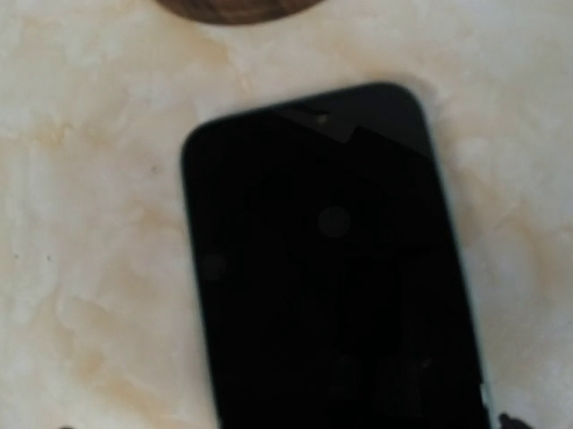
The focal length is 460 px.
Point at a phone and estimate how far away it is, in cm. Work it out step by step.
Location: (337, 315)
Edge pixels: (199, 294), (456, 251)
Span in pixels = √((456 - 199)² + (294 - 251)²) = 261 px
Real span ≈ 7.0 cm
Distance = focal length × real span / span in pixels = 460 × 7.0 / 261 = 12.3 cm
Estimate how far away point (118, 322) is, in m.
0.132
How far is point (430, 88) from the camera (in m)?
0.131
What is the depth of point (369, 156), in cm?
12.2
